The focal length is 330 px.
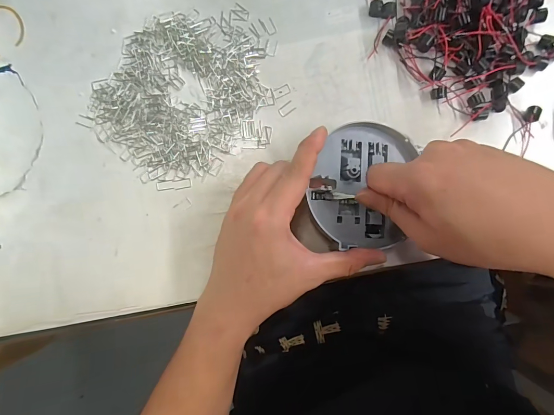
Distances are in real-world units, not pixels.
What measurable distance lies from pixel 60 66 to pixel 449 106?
358mm

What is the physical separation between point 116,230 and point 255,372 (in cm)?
23.7

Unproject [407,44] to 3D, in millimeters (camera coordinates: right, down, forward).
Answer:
(116, -145, 294)

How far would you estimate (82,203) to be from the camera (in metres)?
0.302

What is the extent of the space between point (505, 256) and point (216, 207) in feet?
0.720

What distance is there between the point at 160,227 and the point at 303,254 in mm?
140

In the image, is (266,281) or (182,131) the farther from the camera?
(182,131)

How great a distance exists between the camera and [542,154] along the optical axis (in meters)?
0.291

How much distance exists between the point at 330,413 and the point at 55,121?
40.3cm

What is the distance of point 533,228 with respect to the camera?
17.3 centimetres

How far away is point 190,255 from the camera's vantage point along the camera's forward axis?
0.969 feet

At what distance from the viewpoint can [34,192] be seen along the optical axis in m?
0.303

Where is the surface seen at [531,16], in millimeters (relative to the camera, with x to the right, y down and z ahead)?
(223, -167, 289)

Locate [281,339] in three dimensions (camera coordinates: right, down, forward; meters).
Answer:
(0.006, 0.167, 0.412)

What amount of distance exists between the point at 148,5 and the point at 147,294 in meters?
0.266

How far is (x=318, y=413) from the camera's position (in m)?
0.350

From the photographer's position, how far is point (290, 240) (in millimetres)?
237

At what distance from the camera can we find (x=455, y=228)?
193 millimetres

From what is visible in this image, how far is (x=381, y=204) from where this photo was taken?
23.9 cm

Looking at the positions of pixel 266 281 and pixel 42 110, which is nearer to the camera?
pixel 266 281
